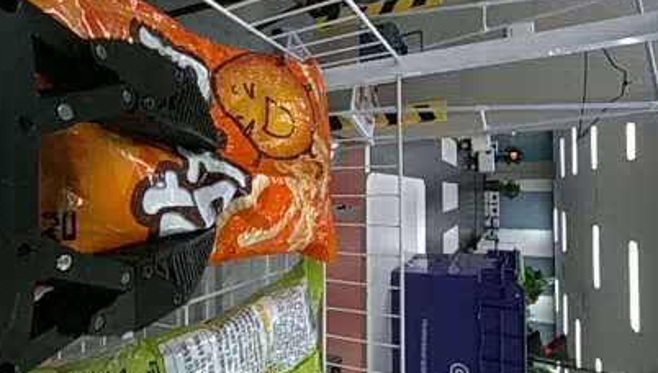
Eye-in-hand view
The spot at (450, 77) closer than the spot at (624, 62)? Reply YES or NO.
NO
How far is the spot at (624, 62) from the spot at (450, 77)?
About 0.74 meters
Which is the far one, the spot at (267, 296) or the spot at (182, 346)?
The spot at (267, 296)
